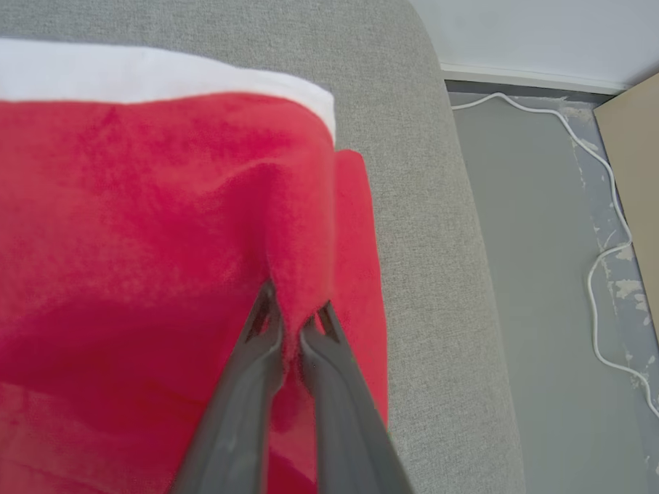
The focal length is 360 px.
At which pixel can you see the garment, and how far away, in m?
[94, 245], 0.141 m

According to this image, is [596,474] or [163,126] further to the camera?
[596,474]

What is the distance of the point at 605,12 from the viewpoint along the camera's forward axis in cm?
57.7

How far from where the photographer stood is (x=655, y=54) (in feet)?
2.380

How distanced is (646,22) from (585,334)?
0.575 metres

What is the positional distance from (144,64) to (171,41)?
2.6 centimetres

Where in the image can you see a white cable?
[591, 282]

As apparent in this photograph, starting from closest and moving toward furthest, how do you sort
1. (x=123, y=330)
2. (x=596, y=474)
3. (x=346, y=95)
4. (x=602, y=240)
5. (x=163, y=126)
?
1. (x=123, y=330)
2. (x=163, y=126)
3. (x=346, y=95)
4. (x=596, y=474)
5. (x=602, y=240)

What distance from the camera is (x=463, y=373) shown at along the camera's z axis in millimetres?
238

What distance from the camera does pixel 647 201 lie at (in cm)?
82.9

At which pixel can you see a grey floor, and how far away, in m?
[530,281], 0.738 m

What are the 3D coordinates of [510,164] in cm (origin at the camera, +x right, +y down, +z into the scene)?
(38.8, -17.7, 79.7)

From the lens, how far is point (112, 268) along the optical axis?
14.2cm

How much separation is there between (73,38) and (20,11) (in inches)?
1.40

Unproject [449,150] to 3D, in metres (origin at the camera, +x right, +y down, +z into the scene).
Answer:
(0.090, -0.072, 0.276)

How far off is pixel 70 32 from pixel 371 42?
0.198 metres

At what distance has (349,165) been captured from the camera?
0.224m

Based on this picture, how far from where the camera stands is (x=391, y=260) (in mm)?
235

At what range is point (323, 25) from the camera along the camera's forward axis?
0.257 m

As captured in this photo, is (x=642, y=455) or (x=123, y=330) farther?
(x=642, y=455)
